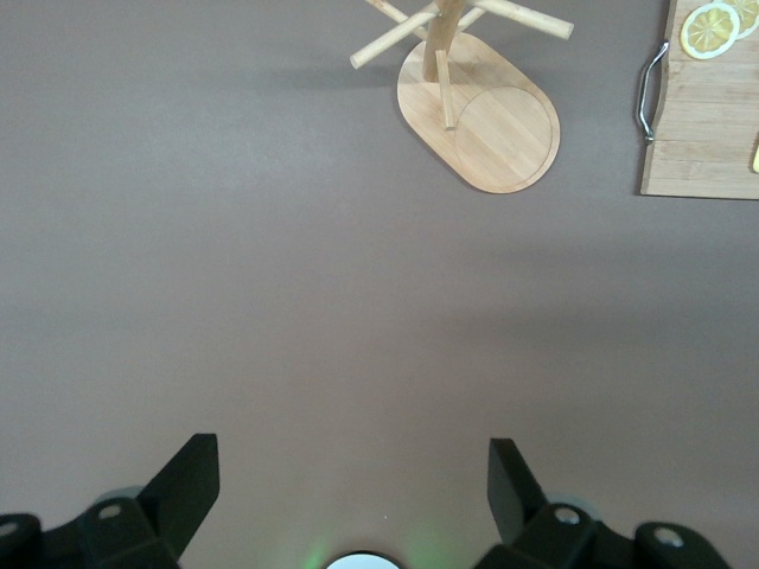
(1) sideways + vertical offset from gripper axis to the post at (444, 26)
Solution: Right by 5.9 cm and up by 25.5 cm
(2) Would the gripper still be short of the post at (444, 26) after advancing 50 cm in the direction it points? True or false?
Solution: False
